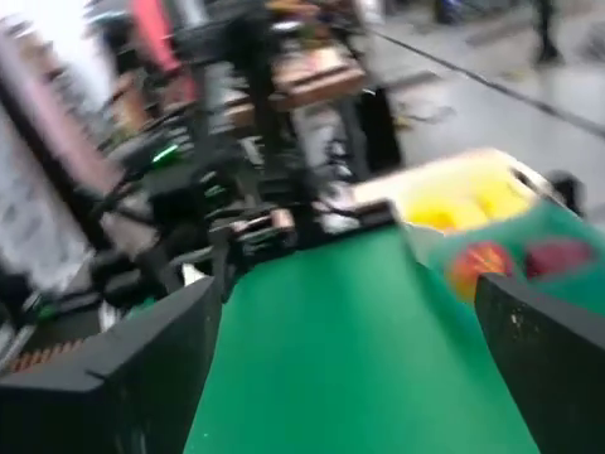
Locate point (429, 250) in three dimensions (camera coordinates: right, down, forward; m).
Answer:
(0.185, 0.034, 0.593)

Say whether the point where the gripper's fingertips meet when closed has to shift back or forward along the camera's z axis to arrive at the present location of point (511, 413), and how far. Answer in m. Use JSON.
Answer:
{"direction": "forward", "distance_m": 0.286}

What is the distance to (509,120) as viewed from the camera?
303.8 cm

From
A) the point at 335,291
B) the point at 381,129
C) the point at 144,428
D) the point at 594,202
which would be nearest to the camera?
the point at 144,428

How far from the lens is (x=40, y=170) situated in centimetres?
64.7

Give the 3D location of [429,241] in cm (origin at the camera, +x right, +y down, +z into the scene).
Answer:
(18.2, 2.1, 58.3)

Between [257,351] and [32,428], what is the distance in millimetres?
560

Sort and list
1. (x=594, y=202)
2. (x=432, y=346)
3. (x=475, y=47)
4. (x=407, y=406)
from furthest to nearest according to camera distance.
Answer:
(x=475, y=47)
(x=594, y=202)
(x=432, y=346)
(x=407, y=406)

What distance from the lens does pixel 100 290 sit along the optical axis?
724mm

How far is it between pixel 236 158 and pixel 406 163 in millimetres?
2649

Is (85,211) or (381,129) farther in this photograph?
(381,129)

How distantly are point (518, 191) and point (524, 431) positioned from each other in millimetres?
349

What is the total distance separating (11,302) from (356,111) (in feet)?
7.463

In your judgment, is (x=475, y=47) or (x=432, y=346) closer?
(x=432, y=346)

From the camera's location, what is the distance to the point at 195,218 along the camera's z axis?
422 millimetres

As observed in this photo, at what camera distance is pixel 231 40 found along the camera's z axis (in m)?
0.551

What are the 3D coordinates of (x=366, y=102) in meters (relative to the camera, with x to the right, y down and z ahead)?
(0.429, -0.836, 2.724)

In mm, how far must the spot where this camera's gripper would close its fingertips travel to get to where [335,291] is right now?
541

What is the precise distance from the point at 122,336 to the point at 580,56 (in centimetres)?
451.9

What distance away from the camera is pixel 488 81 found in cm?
383.5

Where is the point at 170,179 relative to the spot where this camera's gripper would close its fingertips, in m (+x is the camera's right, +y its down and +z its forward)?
(-0.155, -0.070, 0.336)

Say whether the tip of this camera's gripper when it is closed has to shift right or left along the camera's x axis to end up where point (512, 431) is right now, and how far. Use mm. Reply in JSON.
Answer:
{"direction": "right", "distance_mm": 188}

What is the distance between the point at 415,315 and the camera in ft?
1.788

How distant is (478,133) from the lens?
119.18 inches

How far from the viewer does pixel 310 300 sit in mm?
642

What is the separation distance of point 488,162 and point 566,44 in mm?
4181

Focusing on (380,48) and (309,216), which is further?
(380,48)
